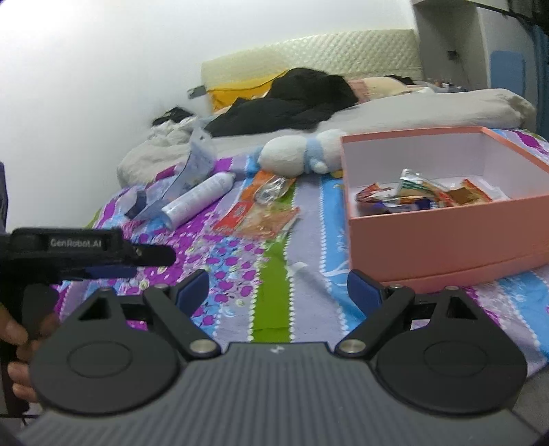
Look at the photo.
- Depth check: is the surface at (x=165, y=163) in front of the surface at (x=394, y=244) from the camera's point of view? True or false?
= false
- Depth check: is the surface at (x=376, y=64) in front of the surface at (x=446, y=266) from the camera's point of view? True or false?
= false
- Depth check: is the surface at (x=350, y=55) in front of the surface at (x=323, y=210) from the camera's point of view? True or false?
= false
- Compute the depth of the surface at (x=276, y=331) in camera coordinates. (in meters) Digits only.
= 0.265
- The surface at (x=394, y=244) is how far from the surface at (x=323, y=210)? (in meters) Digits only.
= 0.239
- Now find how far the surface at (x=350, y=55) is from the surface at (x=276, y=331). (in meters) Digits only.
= 1.994
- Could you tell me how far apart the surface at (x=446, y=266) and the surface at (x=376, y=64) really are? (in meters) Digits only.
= 1.942
